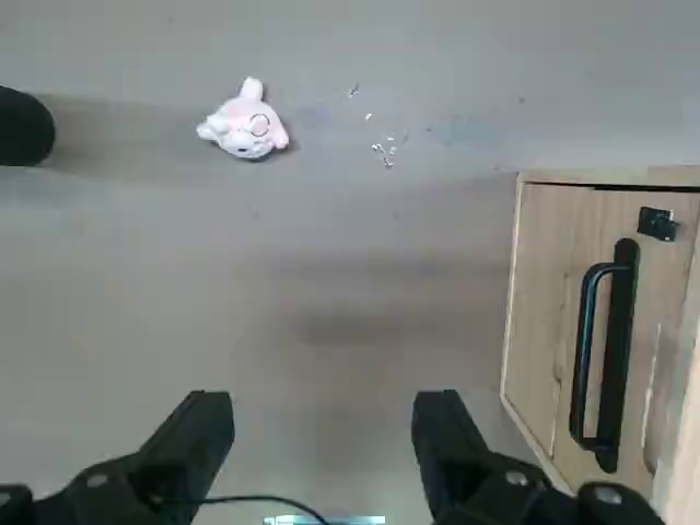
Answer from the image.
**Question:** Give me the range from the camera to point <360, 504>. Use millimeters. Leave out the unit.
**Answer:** 683

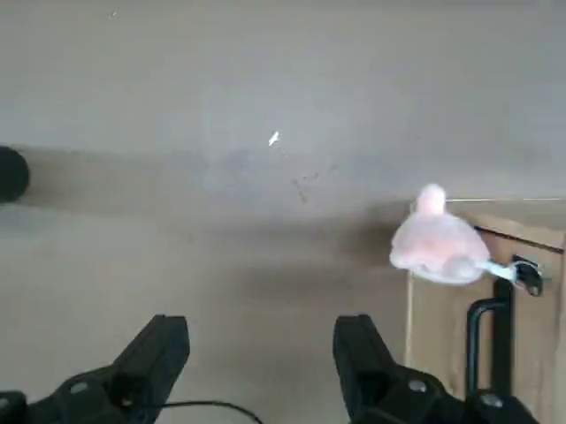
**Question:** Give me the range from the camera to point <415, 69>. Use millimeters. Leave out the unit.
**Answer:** 531

